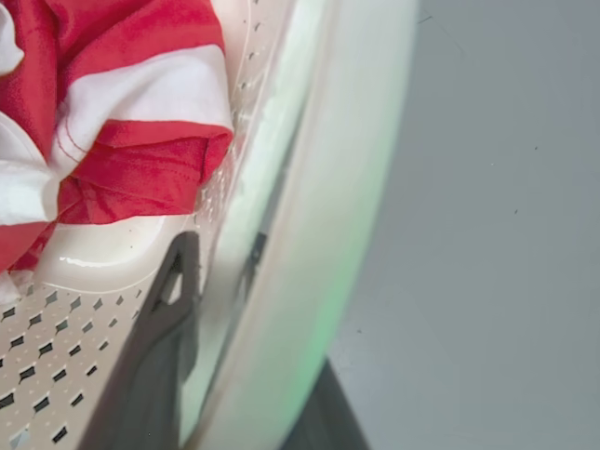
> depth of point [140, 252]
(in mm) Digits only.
250
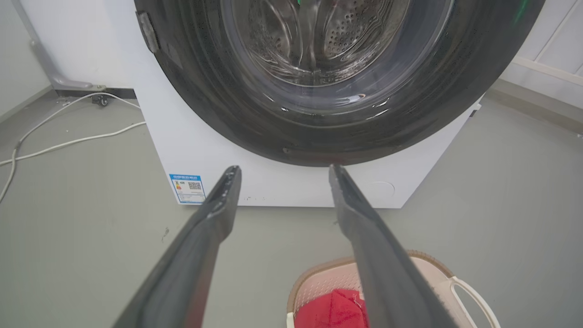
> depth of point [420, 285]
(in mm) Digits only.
53
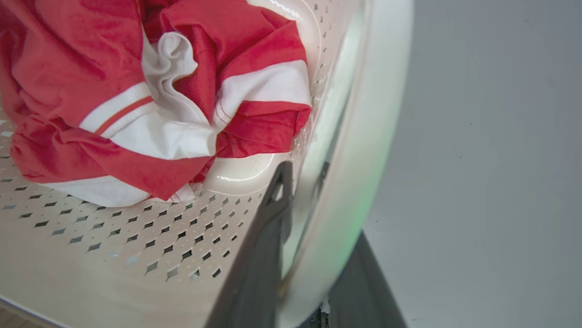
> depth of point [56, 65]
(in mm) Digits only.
148
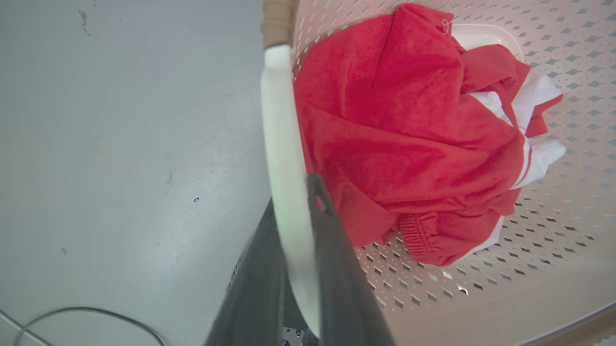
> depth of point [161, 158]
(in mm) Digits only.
424
